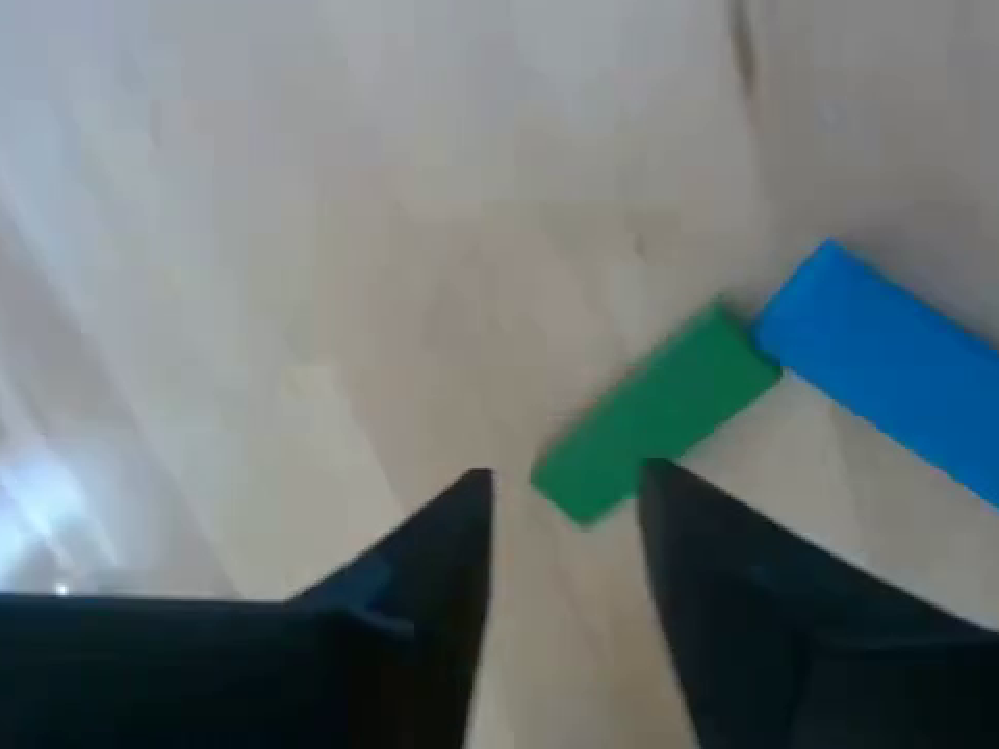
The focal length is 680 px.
> Please give distance of the long blue block at [952, 390] from the shorter green block at [660, 408].
A) 2.1 centimetres
B) 1.2 centimetres
C) 7.0 centimetres
D) 3.8 centimetres
C
> Looking at this picture, how long is the shorter green block at [660, 408]?
A) 7.6 centimetres
B) 5.1 centimetres
A
> How wide does the hand have to open to take the shorter green block at [660, 408]?
A) 8.5 centimetres
B) 4.8 centimetres
C) 2.7 centimetres
C
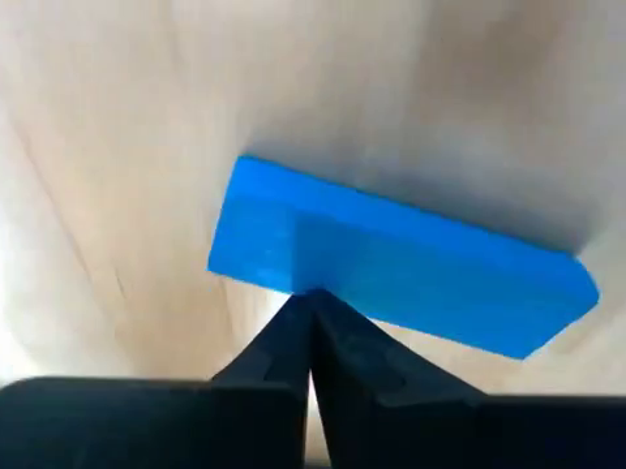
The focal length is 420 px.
> Looking at this picture, how long is the long blue block?
A) 13.1 centimetres
B) 9.0 centimetres
C) 19.1 centimetres
B
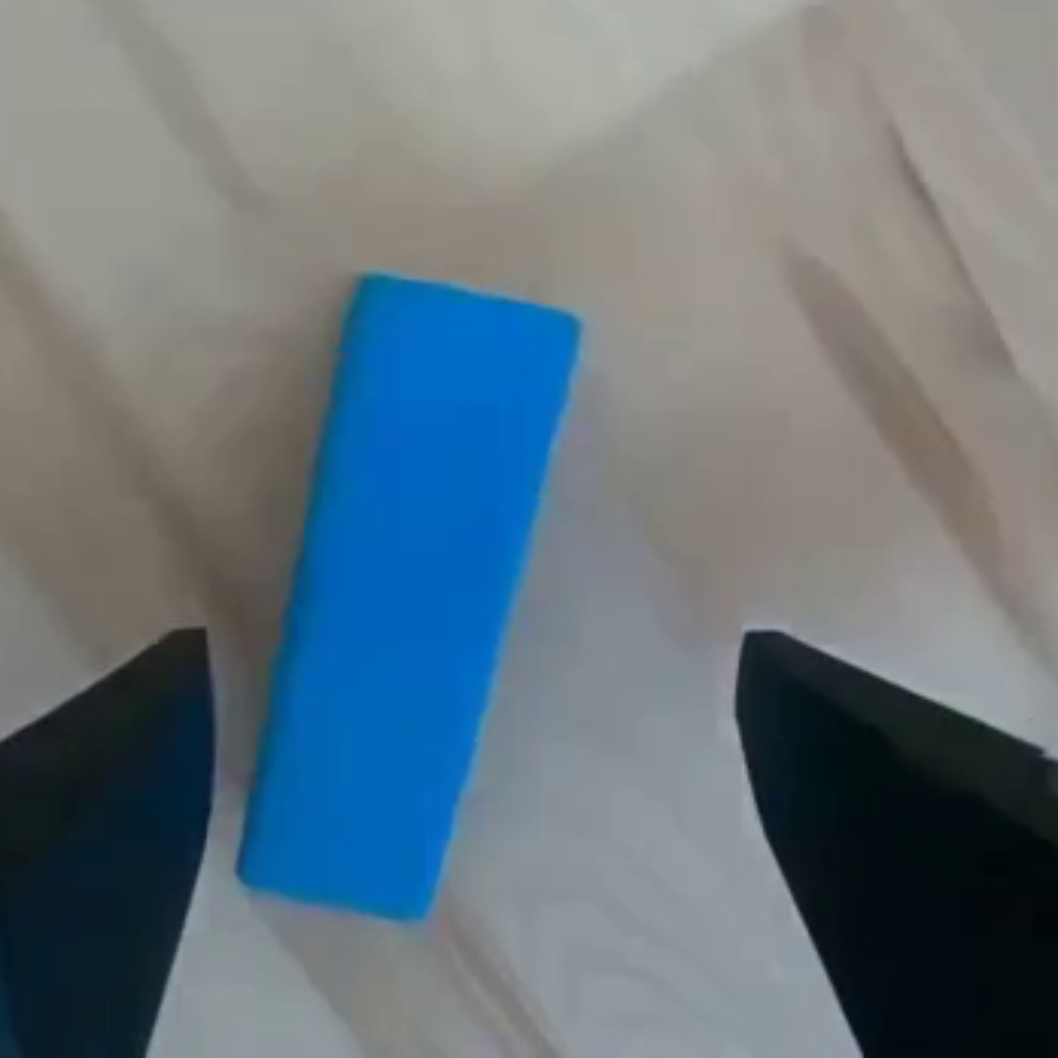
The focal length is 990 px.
> Looking at this picture, how long is the blue block?
A) 0.8 centimetres
B) 3.4 centimetres
C) 6.9 centimetres
D) 1.6 centimetres
C
